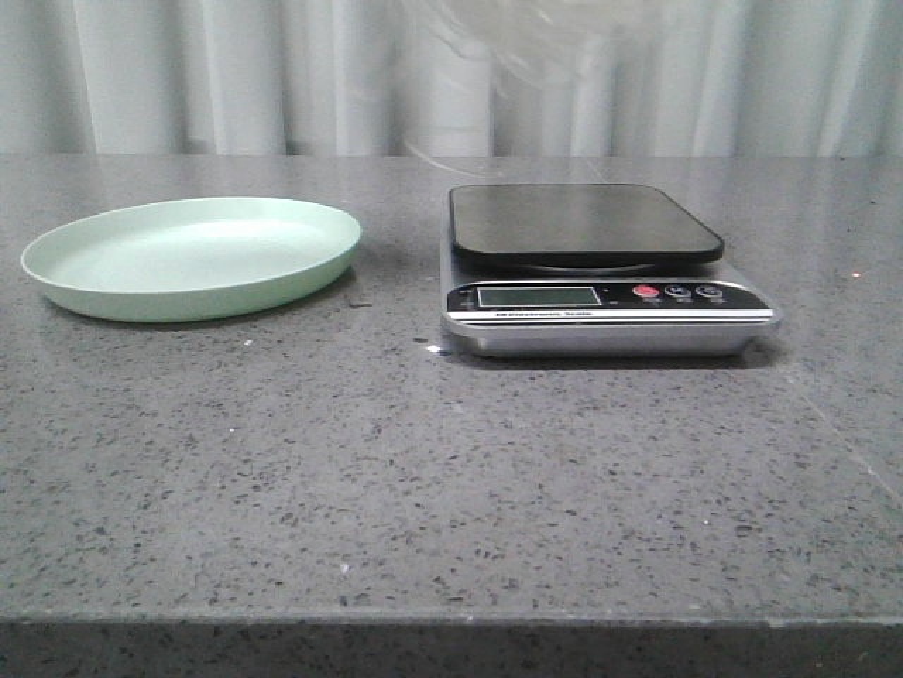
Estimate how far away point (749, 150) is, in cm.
81.6
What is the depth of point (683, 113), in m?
0.802
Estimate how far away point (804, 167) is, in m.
0.810
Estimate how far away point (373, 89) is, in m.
0.749
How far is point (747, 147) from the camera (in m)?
0.815
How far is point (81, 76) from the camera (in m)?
0.827
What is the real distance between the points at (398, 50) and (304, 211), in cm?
40.1
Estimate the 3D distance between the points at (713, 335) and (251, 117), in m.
0.614
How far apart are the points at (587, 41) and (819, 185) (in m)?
0.306
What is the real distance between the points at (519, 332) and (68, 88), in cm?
77.3
